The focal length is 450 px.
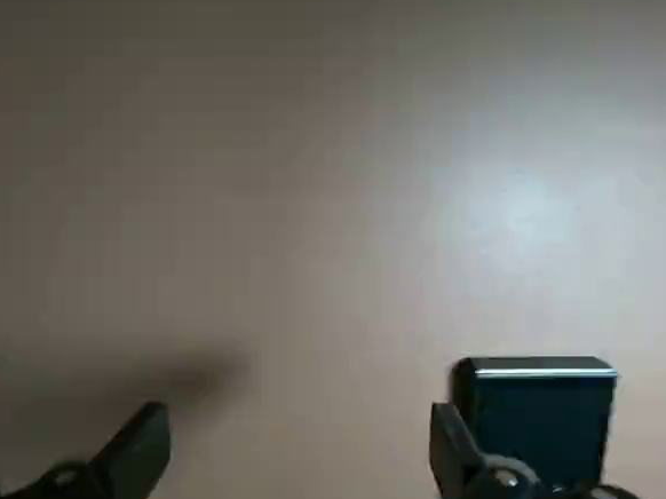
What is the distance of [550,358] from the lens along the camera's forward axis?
9.09 inches

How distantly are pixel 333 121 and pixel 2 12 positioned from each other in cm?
15.6

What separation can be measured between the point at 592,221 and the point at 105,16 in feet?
0.818

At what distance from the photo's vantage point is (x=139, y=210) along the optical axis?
8.42 inches

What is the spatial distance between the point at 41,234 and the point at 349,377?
0.555 feet

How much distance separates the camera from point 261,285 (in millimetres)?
221

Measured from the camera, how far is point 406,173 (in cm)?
21.6

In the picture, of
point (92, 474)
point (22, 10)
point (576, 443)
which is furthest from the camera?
point (576, 443)

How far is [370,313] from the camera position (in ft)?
0.738

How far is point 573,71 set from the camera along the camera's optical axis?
0.211 m

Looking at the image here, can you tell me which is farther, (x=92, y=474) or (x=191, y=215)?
(x=191, y=215)

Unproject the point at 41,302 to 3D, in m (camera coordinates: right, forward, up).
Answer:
(-0.147, 0.219, -0.027)

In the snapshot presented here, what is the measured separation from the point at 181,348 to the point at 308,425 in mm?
78

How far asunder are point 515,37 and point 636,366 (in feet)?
0.589

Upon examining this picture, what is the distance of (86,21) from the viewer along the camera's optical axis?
0.659 feet

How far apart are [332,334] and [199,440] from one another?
9.2cm

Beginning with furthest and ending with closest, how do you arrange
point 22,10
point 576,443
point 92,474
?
1. point 576,443
2. point 22,10
3. point 92,474

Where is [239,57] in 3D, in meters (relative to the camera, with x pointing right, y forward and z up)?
(-0.043, 0.205, 0.088)

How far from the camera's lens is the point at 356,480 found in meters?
0.238

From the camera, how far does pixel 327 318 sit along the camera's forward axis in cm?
22.5

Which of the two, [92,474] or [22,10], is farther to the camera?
[22,10]

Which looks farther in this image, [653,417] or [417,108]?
[653,417]

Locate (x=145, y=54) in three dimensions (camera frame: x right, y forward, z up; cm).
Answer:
(-8.6, 20.4, 8.9)
